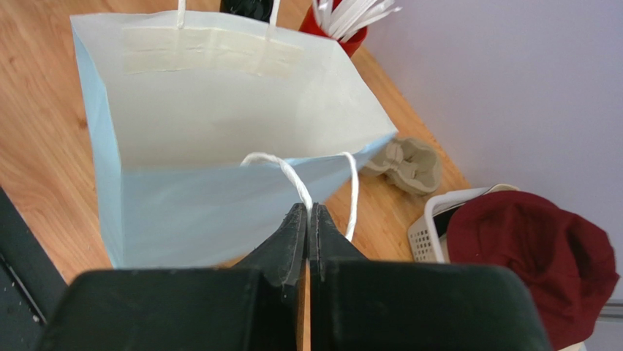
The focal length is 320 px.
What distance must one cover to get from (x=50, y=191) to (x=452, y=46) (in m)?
0.70

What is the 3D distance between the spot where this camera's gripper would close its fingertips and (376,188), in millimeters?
485

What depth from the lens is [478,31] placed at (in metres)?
0.55

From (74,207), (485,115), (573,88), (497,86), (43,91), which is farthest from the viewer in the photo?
(485,115)

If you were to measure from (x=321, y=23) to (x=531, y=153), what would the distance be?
1.505 ft

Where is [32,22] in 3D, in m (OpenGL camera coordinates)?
(-0.417, 0.229, -0.474)

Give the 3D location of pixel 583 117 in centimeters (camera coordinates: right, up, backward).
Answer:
(44.6, 9.1, -50.5)

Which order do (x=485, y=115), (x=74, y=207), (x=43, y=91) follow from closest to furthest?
(x=74, y=207) < (x=43, y=91) < (x=485, y=115)

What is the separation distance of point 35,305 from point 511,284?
19.90 inches

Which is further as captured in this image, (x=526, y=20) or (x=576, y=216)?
(x=526, y=20)

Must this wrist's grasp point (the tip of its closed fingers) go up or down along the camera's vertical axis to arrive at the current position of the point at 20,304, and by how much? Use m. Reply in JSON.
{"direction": "down", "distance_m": 0.135}

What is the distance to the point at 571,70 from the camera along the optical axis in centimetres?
48.7

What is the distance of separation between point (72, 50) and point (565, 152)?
0.83 meters

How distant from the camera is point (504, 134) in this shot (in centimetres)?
60.9

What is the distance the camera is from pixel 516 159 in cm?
61.5

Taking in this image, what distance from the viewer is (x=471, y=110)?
634 millimetres

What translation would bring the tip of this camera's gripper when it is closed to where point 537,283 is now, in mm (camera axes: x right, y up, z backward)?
(308, -130, -268)

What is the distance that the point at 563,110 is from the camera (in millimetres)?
520

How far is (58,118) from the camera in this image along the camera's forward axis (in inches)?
17.48

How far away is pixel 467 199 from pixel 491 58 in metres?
0.26

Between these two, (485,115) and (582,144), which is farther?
(485,115)

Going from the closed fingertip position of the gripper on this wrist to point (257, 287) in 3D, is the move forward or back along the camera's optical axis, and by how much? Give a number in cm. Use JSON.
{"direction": "back", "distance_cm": 11.3}

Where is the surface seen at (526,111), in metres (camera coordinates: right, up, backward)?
(0.393, 0.111, -0.560)

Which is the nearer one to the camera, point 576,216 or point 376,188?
point 576,216

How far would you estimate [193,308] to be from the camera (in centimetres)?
3.1

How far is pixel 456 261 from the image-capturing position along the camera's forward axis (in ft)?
1.59

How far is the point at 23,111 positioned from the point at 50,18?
0.17 meters
